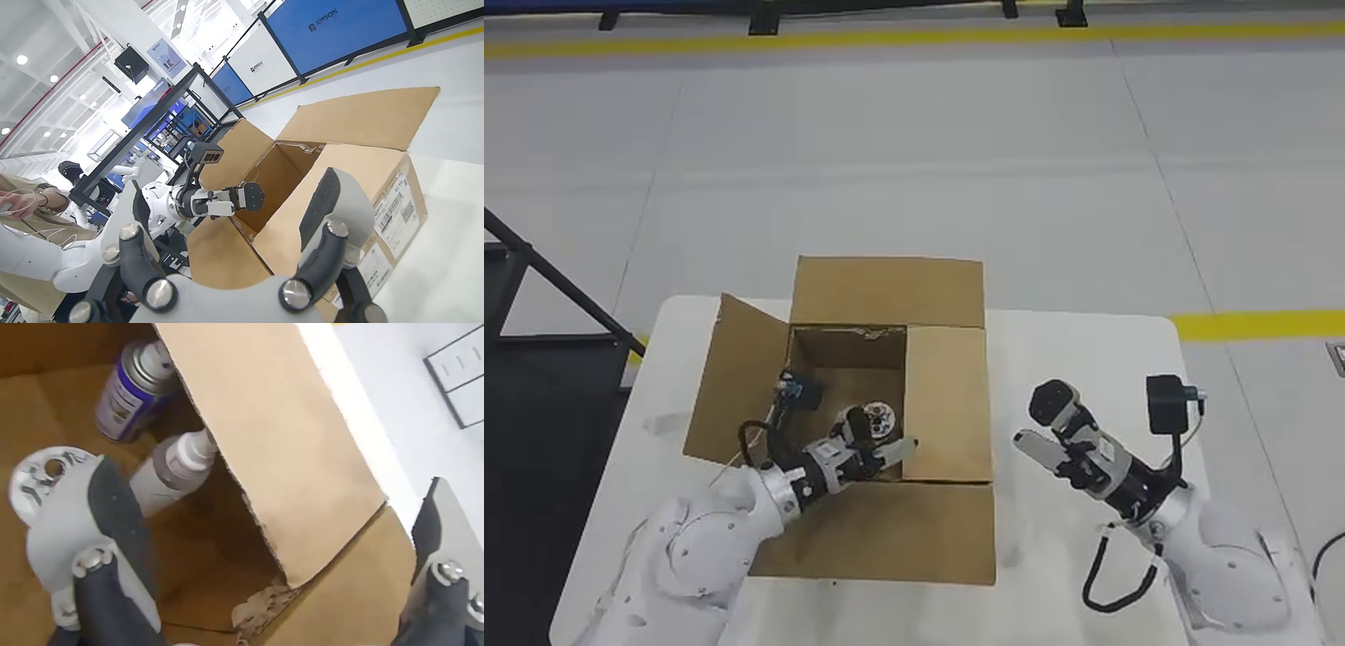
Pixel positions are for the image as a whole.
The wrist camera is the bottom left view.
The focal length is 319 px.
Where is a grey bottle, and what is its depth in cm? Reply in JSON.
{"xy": [170, 473], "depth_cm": 20.2}
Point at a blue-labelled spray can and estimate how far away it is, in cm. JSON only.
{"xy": [135, 392], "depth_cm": 21.3}
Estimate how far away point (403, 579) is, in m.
0.219
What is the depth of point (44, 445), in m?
0.243
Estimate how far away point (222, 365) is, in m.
0.187
